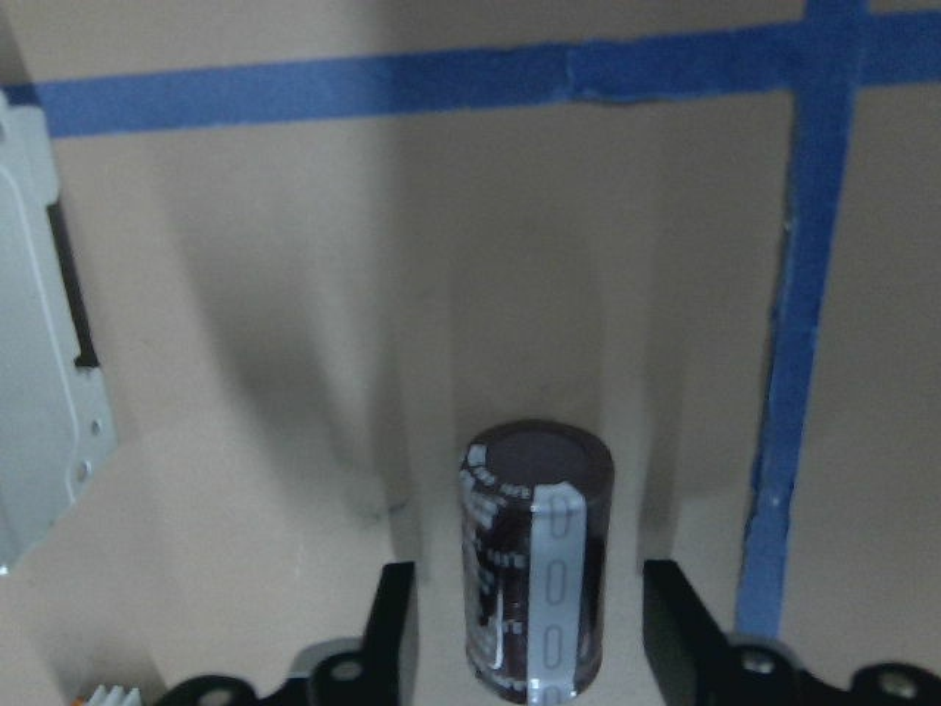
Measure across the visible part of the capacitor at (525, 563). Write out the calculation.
Physical size ≈ 2.7 cm
Opposite edges: (463, 563), (603, 563)
Size in the image = 603 − 463 = 140 px
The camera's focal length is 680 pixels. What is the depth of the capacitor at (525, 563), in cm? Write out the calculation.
Distance from the camera = focal length × physical size / size in the image = 680 × 2.7 / 140 = 13.1 cm
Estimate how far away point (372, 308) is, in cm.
13.4
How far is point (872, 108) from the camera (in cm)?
11.3
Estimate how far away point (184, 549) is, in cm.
16.3
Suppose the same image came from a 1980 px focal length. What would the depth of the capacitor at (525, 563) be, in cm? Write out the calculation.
Distance from the camera = focal length × physical size / size in the image = 1980 × 2.7 / 140 = 38.2 cm
